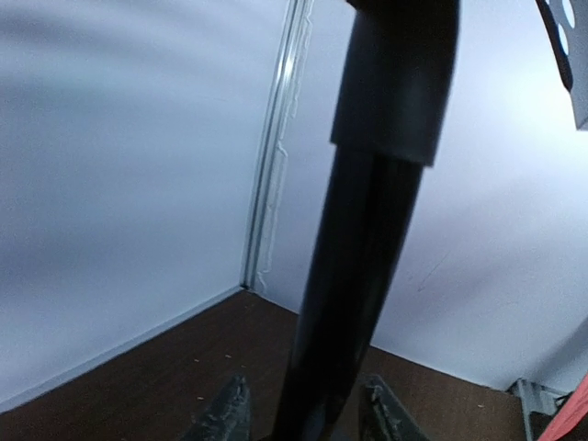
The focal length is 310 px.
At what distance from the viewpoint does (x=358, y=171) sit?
1.97 inches

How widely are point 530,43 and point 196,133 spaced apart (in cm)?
67.0

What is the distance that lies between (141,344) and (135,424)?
18.0 cm

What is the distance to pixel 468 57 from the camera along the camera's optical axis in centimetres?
48.1

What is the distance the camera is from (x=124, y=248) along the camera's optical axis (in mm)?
444

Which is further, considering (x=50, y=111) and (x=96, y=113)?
(x=96, y=113)

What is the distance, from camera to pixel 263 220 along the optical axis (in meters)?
0.760

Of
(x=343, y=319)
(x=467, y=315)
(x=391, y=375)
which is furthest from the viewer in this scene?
(x=467, y=315)

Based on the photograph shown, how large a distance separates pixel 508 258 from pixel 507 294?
0.251 ft

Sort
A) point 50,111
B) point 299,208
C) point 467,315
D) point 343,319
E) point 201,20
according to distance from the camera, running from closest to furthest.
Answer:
point 343,319 → point 50,111 → point 201,20 → point 467,315 → point 299,208

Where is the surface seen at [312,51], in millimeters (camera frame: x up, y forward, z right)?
(407, 629, 25)

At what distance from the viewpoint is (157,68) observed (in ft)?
1.312

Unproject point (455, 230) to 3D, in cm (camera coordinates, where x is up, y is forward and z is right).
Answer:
(-0.1, 56.5, 30.5)

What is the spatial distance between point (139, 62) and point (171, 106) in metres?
0.097

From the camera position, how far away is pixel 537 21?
390 millimetres

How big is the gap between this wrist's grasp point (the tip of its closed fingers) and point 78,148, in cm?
41.5

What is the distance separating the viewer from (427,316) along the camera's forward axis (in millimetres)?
618

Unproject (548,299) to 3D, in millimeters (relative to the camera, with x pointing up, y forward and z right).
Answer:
(-143, 488, 507)

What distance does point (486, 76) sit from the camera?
1.551 feet

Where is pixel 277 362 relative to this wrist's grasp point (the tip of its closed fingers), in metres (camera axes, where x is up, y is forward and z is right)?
(-0.187, 0.432, -0.044)

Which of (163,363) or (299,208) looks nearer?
(163,363)

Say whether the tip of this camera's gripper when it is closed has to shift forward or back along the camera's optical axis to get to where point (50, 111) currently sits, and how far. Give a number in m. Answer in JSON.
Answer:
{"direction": "forward", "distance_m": 0.185}

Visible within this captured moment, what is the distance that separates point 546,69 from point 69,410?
98.1 centimetres

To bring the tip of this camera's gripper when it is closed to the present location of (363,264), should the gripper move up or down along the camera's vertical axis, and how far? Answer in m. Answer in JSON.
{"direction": "up", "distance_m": 0.047}

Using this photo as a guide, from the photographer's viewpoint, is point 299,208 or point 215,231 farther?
point 299,208

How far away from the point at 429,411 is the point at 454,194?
40.8 cm

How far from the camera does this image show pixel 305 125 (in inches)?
26.66
